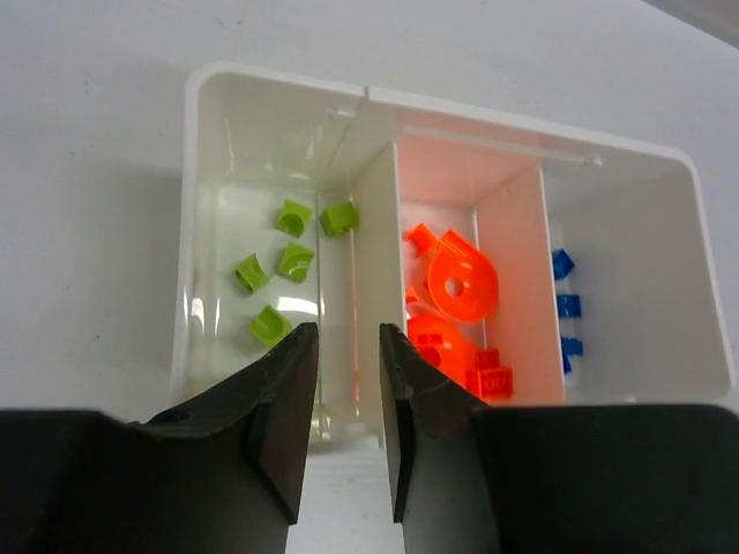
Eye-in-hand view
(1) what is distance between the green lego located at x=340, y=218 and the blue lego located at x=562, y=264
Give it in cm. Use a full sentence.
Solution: The Euclidean distance from the green lego located at x=340, y=218 to the blue lego located at x=562, y=264 measures 16 cm.
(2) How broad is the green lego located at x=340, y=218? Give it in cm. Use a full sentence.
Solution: The physical width of the green lego located at x=340, y=218 comes out to 2 cm.
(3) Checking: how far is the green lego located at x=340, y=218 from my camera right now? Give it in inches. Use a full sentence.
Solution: The camera sees the green lego located at x=340, y=218 at a depth of 10 in.
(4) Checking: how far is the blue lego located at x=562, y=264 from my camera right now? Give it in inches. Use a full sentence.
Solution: The camera is separated from the blue lego located at x=562, y=264 by 12 in.
